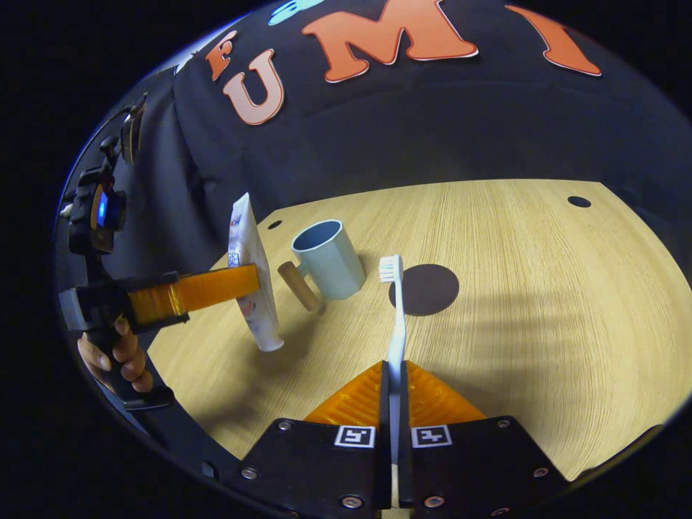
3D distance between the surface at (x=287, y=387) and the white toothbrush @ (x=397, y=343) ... 6.5 in.
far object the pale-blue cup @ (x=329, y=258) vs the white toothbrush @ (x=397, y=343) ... The pale-blue cup.
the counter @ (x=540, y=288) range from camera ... 7.4 in.
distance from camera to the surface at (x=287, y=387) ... 8.7 in.
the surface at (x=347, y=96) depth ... 18.2 in.
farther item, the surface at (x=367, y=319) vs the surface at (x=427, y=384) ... The surface at (x=367, y=319).
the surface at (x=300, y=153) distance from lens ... 25.9 in.
